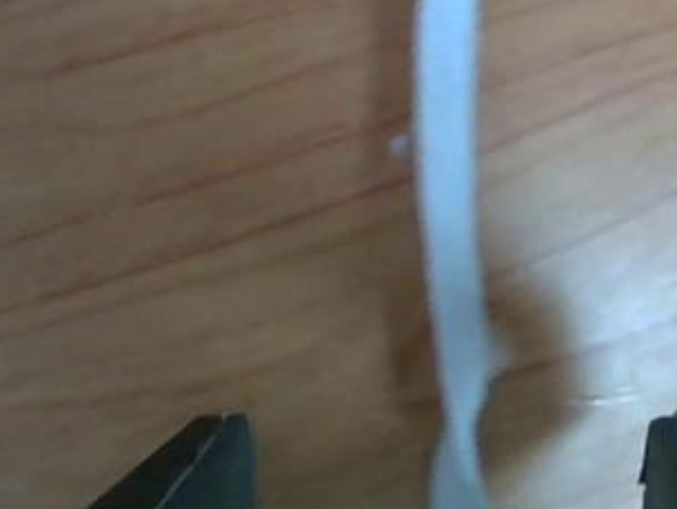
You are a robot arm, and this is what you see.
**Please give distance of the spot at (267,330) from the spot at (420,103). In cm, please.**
3.0 centimetres

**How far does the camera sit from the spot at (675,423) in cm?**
8.7 centimetres

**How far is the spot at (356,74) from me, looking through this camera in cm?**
9.4 centimetres

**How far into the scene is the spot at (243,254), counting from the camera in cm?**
9.7 centimetres

